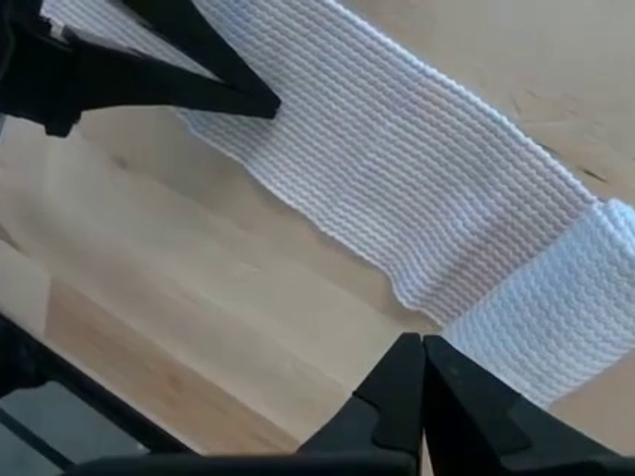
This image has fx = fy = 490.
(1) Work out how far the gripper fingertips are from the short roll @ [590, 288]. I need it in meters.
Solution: About 0.075 metres straight-line.
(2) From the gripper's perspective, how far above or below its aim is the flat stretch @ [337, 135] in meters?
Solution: Target offset 0.039 metres up.
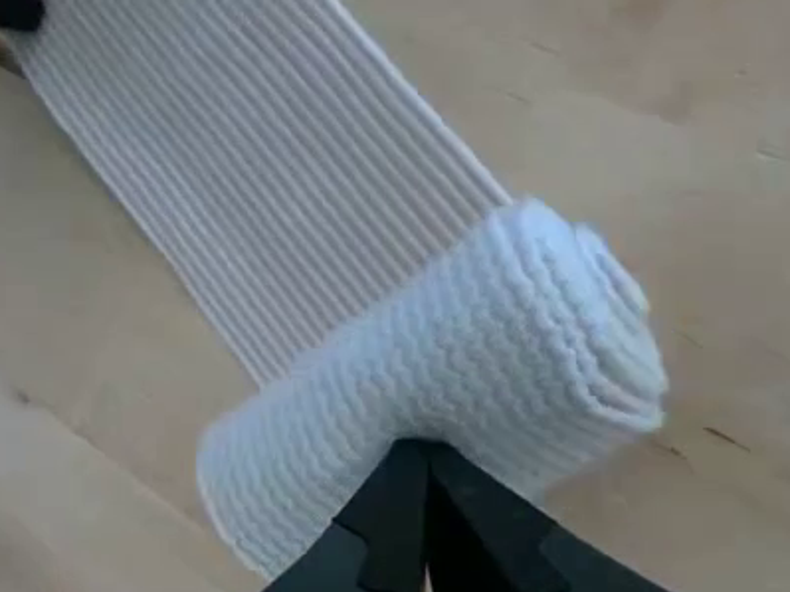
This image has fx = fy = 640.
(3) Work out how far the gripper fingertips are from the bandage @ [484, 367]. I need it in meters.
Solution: About 0.020 metres straight-line.
